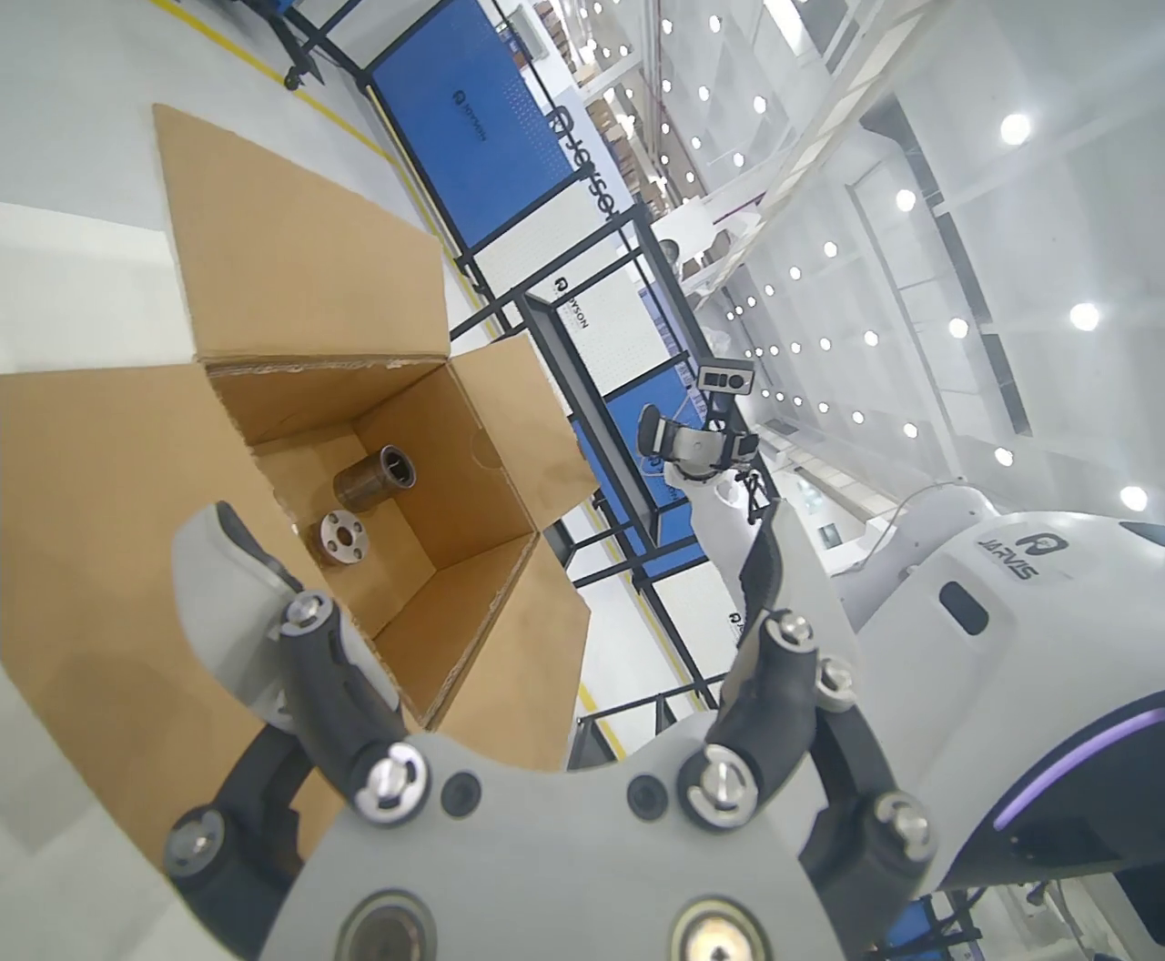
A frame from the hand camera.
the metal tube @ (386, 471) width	5 cm
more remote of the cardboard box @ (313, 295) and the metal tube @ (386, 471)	the metal tube
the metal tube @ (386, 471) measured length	9 cm
